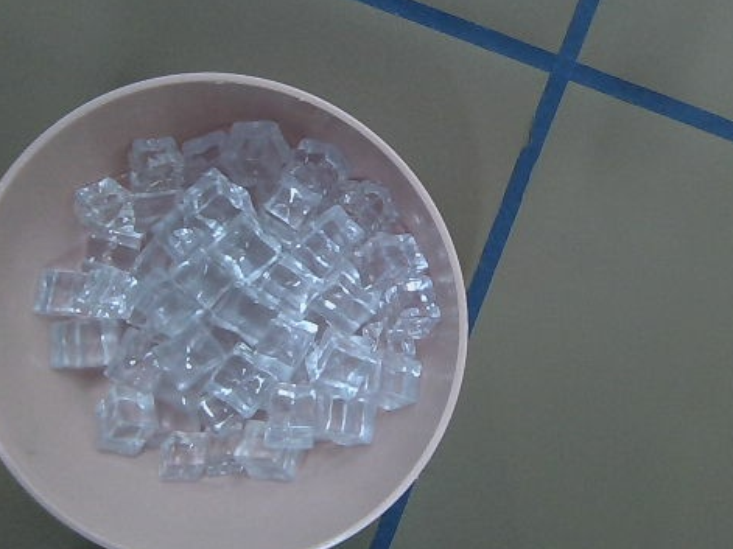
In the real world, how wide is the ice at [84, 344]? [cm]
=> 2.8 centimeters.
